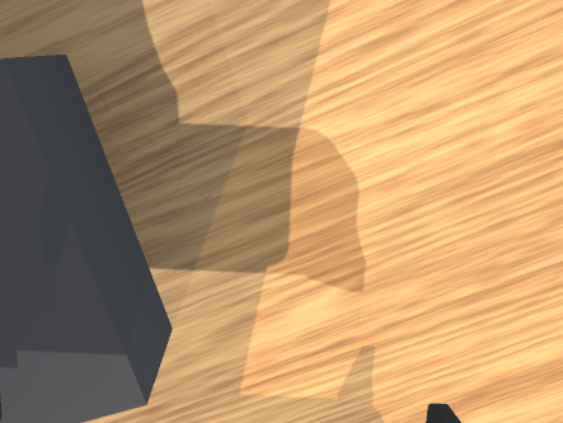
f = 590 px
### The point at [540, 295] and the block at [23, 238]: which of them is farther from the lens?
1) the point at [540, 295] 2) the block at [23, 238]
1

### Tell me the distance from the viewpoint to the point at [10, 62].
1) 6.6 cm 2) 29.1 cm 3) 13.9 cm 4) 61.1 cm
3

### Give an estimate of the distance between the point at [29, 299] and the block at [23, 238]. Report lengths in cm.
1.7 cm

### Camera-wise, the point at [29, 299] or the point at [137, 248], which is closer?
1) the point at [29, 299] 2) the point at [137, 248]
1

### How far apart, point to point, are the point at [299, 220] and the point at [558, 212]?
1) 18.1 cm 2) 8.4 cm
2

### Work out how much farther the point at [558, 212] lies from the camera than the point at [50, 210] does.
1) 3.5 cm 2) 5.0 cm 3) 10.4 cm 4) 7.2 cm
2

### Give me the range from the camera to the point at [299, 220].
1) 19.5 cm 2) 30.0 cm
1

